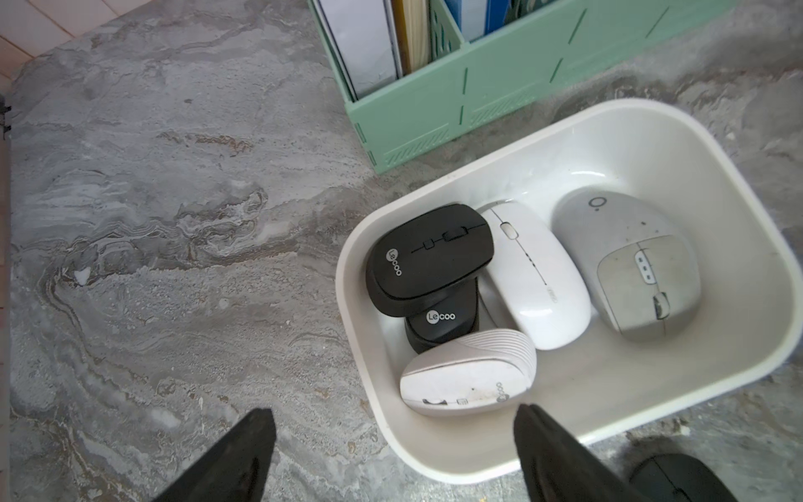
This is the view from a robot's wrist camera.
Q1. Say whether the arm needs to shift left or right to align with the slim white mouse @ column 536, row 278.
A1. right

Q2. At which pixel can you see a speckled grey mouse, and how far away, in mm?
A2. column 630, row 260, 182mm

Q3. Give a pixel on the top black mouse, and its distance along the optical axis in mm.
A3. column 428, row 258, 190mm

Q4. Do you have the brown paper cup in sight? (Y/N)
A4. N

Q5. How far is it from the fingertips to the ribbed white mouse?
A5. roughly 99mm

